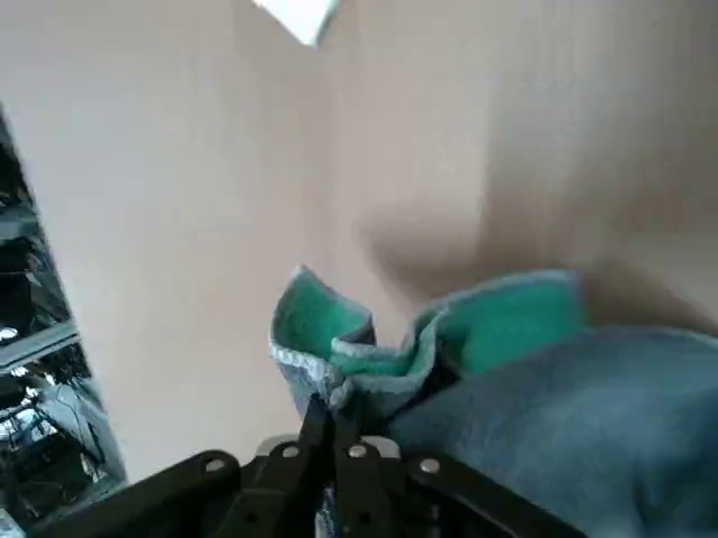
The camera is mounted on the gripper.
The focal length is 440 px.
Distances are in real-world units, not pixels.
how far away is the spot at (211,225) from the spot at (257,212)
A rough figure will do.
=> They're about 0.05 metres apart.
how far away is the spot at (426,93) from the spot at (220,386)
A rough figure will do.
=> They're about 0.32 metres apart.
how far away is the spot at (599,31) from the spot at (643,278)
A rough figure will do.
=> They're about 0.10 metres apart.
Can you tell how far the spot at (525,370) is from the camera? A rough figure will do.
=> Looks like 0.16 metres.
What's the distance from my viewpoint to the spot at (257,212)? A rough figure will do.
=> Close to 0.29 metres.
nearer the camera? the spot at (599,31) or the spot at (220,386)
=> the spot at (599,31)
